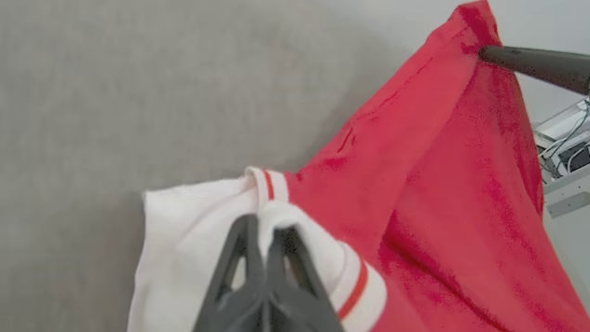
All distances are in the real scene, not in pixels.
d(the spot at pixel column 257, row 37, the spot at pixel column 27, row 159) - 158 millimeters.
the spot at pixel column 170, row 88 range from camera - 203 millimeters.
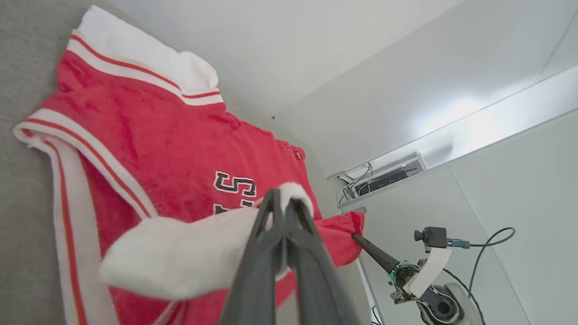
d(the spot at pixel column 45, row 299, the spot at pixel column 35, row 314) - 8 millimeters.
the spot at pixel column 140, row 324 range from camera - 160 millimeters.
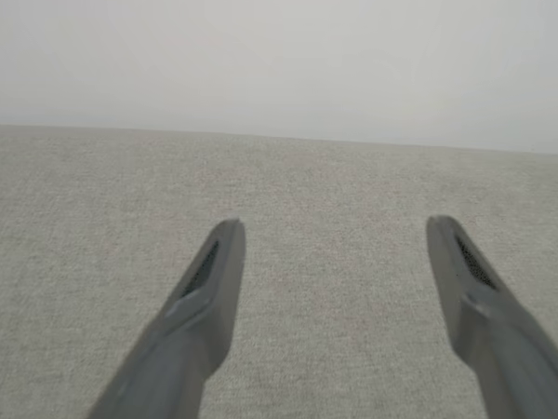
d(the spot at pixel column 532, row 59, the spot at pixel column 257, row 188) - 493 millimeters.
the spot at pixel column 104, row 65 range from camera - 548 millimeters.
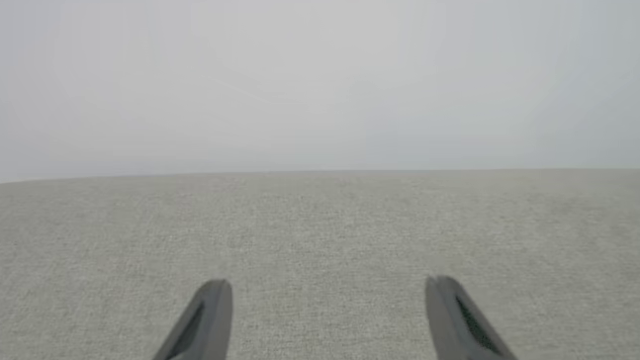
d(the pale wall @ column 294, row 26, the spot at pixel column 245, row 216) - 274 millimeters.
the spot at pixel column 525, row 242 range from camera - 331 millimeters.
